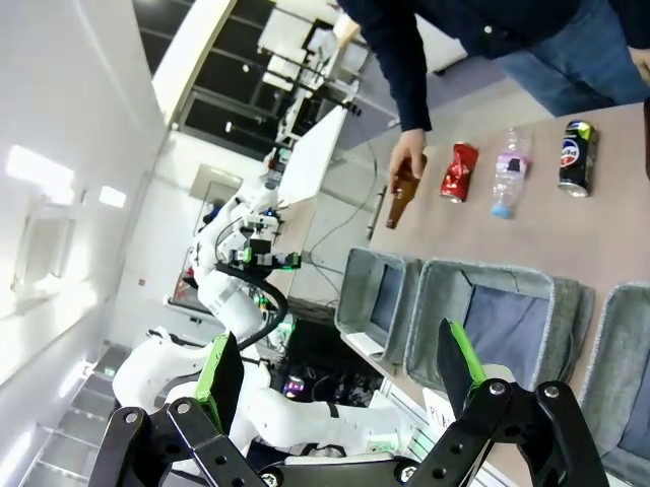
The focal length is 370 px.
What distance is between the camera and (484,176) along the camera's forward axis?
71.8 cm

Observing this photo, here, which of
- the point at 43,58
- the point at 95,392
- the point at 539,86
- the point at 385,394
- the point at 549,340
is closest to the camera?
the point at 549,340

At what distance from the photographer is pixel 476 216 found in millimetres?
713

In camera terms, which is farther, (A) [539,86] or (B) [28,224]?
(B) [28,224]

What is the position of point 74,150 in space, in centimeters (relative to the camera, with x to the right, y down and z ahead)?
(-193.4, -77.5, 232.2)

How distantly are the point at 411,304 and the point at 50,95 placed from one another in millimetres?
2401

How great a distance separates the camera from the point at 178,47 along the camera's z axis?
3.98 metres

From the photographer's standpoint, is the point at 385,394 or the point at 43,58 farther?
the point at 43,58

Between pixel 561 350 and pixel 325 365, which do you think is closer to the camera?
pixel 561 350

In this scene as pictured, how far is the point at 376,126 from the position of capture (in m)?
3.65

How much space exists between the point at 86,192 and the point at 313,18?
11.104 ft

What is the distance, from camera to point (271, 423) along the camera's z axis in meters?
0.76

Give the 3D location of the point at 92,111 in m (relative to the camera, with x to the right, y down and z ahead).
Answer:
(-1.873, -1.129, 2.421)

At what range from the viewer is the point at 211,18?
3.96 meters

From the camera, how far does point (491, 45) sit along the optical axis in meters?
0.56

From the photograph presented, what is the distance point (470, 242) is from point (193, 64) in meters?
4.57

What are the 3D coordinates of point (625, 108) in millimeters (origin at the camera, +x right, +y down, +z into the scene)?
(466, -223, 406)

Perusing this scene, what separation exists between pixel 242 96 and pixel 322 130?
9.865ft

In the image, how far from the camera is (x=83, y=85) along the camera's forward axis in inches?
82.95

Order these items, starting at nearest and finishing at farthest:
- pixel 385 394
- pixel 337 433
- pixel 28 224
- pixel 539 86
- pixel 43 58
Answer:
pixel 539 86
pixel 337 433
pixel 385 394
pixel 43 58
pixel 28 224

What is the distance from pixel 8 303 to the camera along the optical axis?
5.773 feet

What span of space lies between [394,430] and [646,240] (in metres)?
0.77

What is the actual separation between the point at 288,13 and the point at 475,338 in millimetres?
4780
